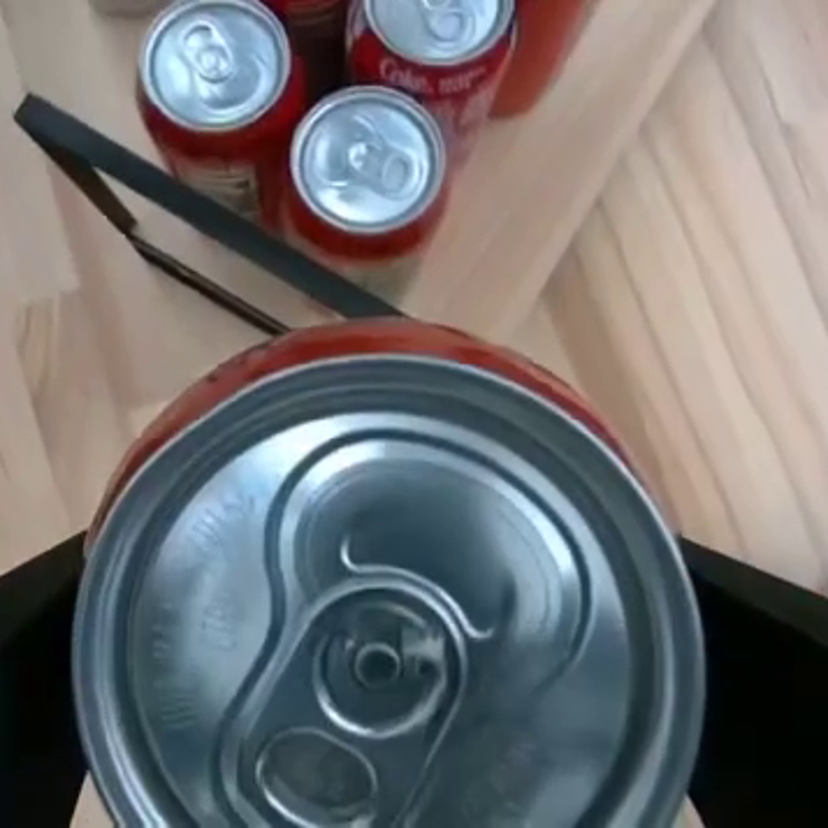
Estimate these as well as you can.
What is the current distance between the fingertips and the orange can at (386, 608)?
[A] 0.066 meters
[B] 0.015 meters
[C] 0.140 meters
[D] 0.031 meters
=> D
